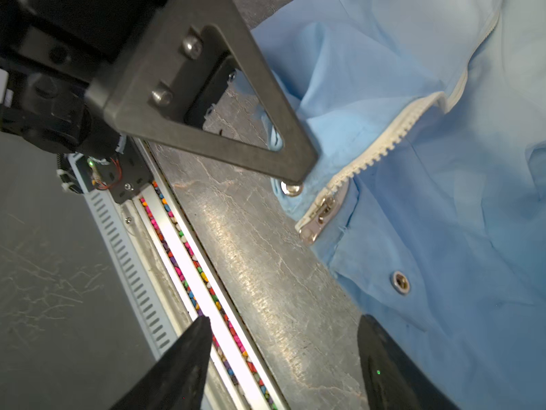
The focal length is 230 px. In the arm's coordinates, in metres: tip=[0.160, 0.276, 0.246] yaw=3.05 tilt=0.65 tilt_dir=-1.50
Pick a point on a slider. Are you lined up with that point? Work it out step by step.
Slider: at (321, 213)
Going straight down, the gripper lands at: (301, 267)
Offset right in the picture ≈ 0.018 m
Offset up in the picture ≈ 0.046 m
Picture right, in the arm's axes = (cos(yaw), sin(yaw)) = (cos(3.05), sin(3.05)) = (-0.996, 0.091)
Picture up, in the arm's axes = (-sin(yaw), cos(yaw)) = (-0.091, -0.996)
Move = offset right × picture right + offset up × picture up = 0.018 × (-0.996, 0.091) + 0.046 × (-0.091, -0.996) = (-0.022, -0.044) m
Target = tip + move = (0.160, 0.276) + (-0.022, -0.044) = (0.138, 0.232) m
Length of the move = √((-0.022)² + (-0.044)²) = 0.049 m
Lined up (within 0.02 m)? 0.049 ≥ 0.02, so no
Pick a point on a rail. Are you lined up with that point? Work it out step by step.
Rail: at (197, 287)
Going straight down, the gripper lands at: (301, 267)
Offset right in the picture ≈ -0.157 m
Offset up in the picture ≈ -0.029 m
Picture right, in the arm's axes = (cos(yaw), sin(yaw)) = (cos(3.05), sin(3.05)) = (-0.996, 0.091)
Picture up, in the arm's axes = (-sin(yaw), cos(yaw)) = (-0.091, -0.996)
Move = offset right × picture right + offset up × picture up = -0.157 × (-0.996, 0.091) + (-0.029) × (-0.091, -0.996) = (0.159, 0.015) m
Target = tip + move = (0.160, 0.276) + (0.159, 0.015) = (0.319, 0.291) m
Length of the move = √(0.159² + 0.015²) = 0.160 m
Lined up (within 0.02 m)? 0.160 ≥ 0.02, so no
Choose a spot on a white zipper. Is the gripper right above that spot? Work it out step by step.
White zipper: at (382, 152)
Going straight down, the gripper lands at: (301, 267)
Offset right in the picture ≈ 0.044 m
Offset up in the picture ≈ 0.067 m
Picture right, in the arm's axes = (cos(yaw), sin(yaw)) = (cos(3.05), sin(3.05)) = (-0.996, 0.091)
Picture up, in the arm's axes = (-sin(yaw), cos(yaw)) = (-0.091, -0.996)
Move = offset right × picture right + offset up × picture up = 0.044 × (-0.996, 0.091) + 0.067 × (-0.091, -0.996) = (-0.050, -0.063) m
Target = tip + move = (0.160, 0.276) + (-0.050, -0.063) = (0.110, 0.213) m
Length of the move = √((-0.050)² + (-0.063)²) = 0.080 m
Lined up (within 0.02 m)? 0.080 ≥ 0.02, so no
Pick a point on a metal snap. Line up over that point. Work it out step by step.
Metal snap: at (291, 188)
Going straight down, the gripper lands at: (301, 267)
Offset right in the picture ≈ 0.005 m (as if seen from straight overhead; perspective puts the point's pixel left of the landing spot)
Offset up in the picture ≈ 0.055 m
Picture right, in the arm's axes = (cos(yaw), sin(yaw)) = (cos(3.05), sin(3.05)) = (-0.996, 0.091)
Picture up, in the arm's axes = (-sin(yaw), cos(yaw)) = (-0.091, -0.996)
Move = offset right × picture right + offset up × picture up = 0.005 × (-0.996, 0.091) + 0.055 × (-0.091, -0.996) = (-0.010, -0.054) m
Target = tip + move = (0.160, 0.276) + (-0.010, -0.054) = (0.150, 0.222) m
Length of the move = √((-0.010)² + (-0.054)²) = 0.055 m
Already lined up (within 0.02 m)? 0.055 ≥ 0.02, so no
